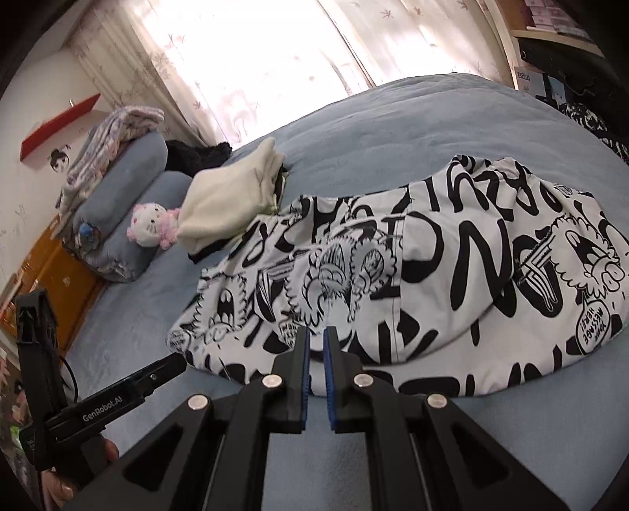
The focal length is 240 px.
camera-to-point at (207, 410) distance ... 61 mm
farther of the point at (313, 228) and the point at (223, 138) ... The point at (223, 138)
the point at (177, 84) camera distance ... 832 mm
sensor-to-point at (232, 380) distance ... 219 mm
measured distance the point at (365, 329) to the point at (313, 228) ... 165 mm
the point at (365, 329) depth ... 175 mm
